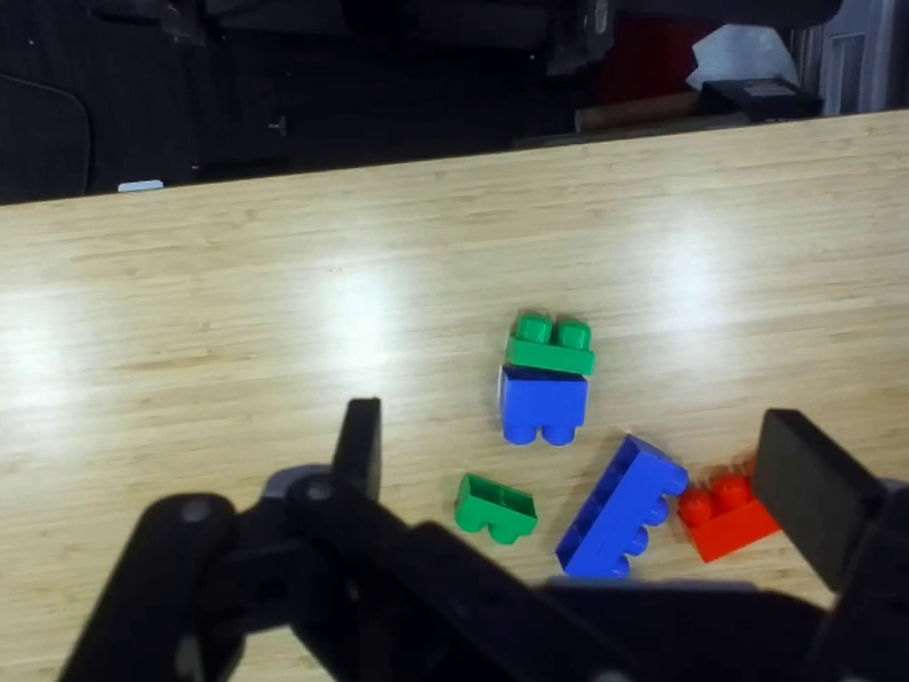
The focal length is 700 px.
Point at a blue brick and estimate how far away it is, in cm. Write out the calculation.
Location: (623, 505)
Opposite edges: (589, 496), (646, 533)
Apparent size = √((646 − 589)² + (533 − 496)²) = 68 px
Actual size ≈ 6.0 cm
Distance = focal length × actual size ÷ apparent size = 700 × 6.0 ÷ 68 = 61.8 cm
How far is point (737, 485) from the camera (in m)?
0.59
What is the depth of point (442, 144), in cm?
133.1
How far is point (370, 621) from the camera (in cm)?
9.6
